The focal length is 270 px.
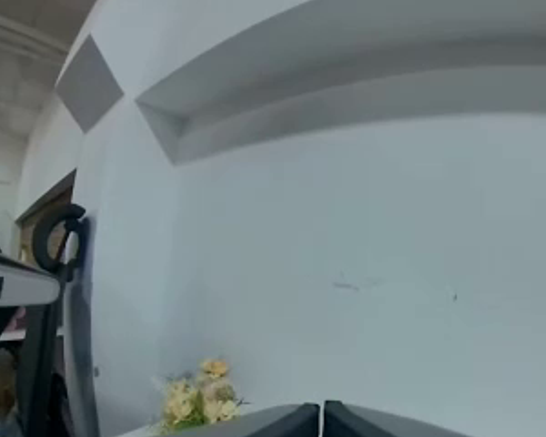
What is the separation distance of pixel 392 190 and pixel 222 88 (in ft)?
1.64

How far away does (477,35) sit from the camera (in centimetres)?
35.6

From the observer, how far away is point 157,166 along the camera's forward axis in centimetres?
81.5

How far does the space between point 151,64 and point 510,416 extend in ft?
3.51

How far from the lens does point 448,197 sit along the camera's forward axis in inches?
14.12

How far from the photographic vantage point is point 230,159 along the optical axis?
67.8cm

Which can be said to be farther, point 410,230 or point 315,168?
point 315,168

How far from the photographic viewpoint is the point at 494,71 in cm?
34.2

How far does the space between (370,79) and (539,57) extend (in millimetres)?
297

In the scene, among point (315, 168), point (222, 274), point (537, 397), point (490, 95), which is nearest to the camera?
point (537, 397)

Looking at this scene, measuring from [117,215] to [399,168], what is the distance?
2.262ft

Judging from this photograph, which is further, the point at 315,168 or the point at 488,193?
the point at 315,168

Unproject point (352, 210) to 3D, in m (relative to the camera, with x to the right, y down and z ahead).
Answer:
(0.132, -0.016, 0.455)

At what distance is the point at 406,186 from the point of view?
1.323 ft

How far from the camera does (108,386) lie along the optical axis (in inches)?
24.93

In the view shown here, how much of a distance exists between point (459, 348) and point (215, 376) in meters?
0.42

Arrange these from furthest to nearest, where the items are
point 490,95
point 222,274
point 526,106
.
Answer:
point 222,274, point 490,95, point 526,106

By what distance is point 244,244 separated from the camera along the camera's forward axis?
0.60m

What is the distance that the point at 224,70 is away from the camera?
0.61m

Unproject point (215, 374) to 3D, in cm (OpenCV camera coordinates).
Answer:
(-11.8, 28.5, 46.8)

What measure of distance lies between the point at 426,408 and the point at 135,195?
0.83 m

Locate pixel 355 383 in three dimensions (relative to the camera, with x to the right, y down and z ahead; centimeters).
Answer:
(13.1, 27.2, 38.8)
